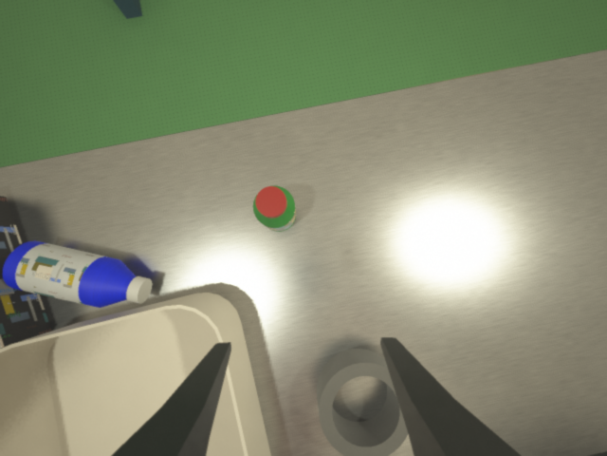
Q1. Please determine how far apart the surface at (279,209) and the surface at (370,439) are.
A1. approximately 28.4 centimeters

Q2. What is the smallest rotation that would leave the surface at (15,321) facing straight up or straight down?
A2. approximately 90°

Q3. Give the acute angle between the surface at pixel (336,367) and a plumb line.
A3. approximately 1°

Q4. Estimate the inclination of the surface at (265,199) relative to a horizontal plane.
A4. approximately 0°

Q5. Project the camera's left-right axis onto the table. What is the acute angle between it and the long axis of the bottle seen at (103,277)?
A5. approximately 13°

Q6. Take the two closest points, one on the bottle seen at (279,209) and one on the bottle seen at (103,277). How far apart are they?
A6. approximately 15.3 centimeters

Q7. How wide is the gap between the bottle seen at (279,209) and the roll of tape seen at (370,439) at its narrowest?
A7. approximately 17.3 centimeters

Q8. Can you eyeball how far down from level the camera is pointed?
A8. approximately 86°

